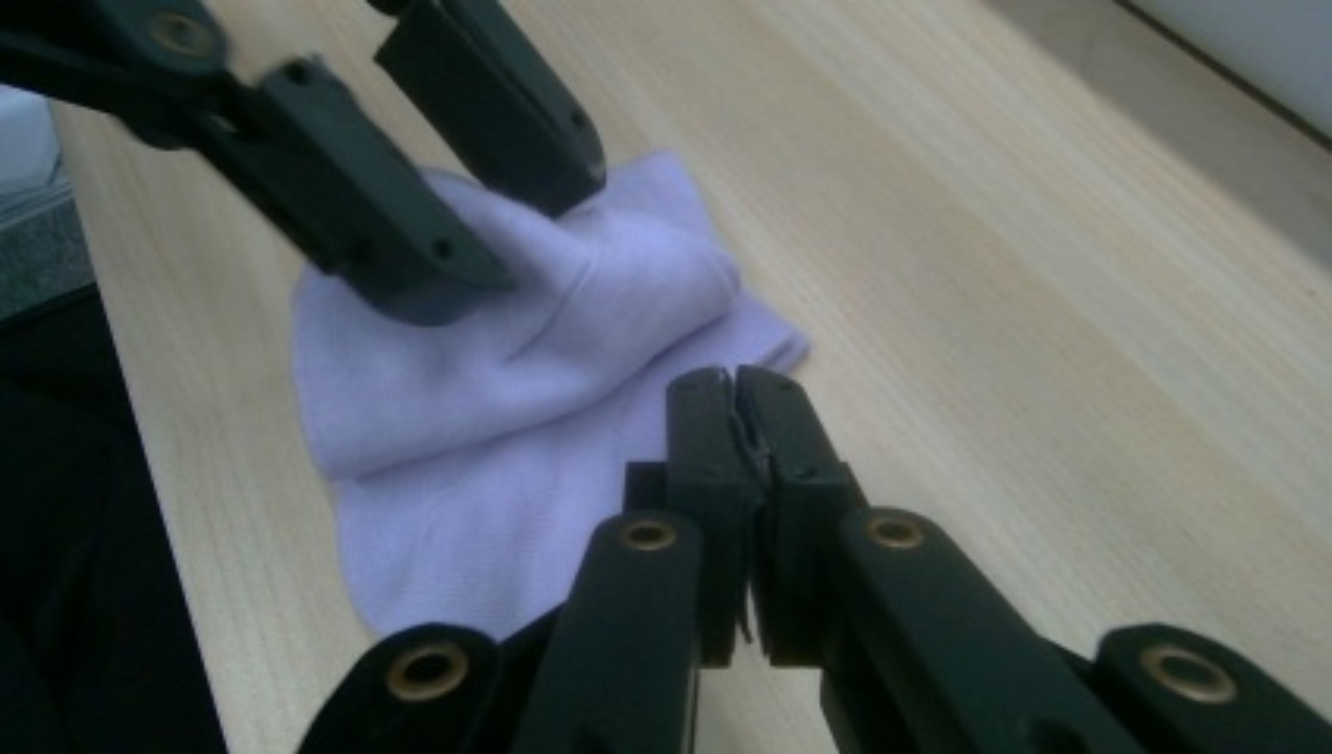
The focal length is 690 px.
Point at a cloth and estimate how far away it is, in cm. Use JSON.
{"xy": [479, 419], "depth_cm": 13.0}
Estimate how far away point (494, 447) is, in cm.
14.1
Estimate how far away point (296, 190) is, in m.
0.094
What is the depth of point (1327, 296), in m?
0.150
